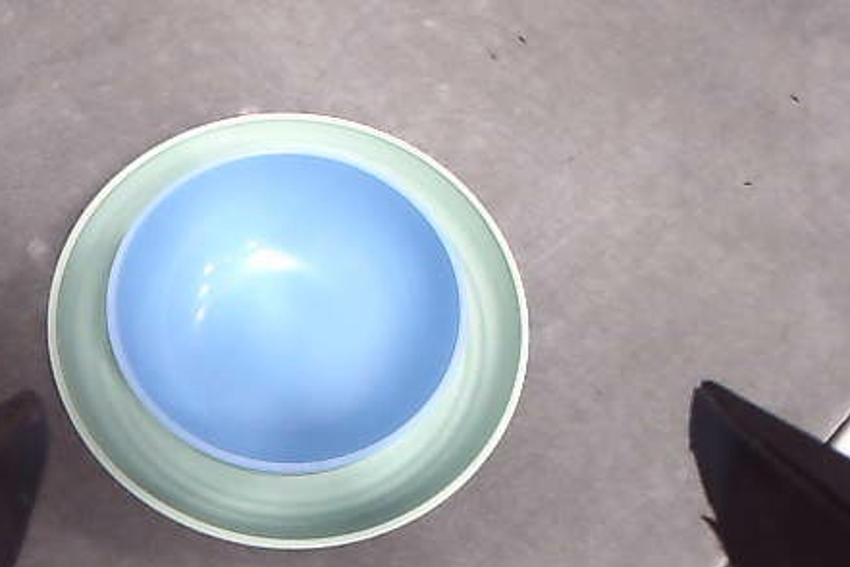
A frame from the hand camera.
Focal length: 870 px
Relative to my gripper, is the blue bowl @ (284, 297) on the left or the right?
left
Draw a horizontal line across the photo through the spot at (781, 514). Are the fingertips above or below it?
above
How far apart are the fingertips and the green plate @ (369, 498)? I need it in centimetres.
24.6 cm
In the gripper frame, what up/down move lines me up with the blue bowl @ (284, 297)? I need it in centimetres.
10.6 cm down
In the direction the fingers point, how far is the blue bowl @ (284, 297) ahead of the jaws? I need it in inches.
9.7 in
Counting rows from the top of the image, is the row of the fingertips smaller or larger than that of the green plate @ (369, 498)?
smaller
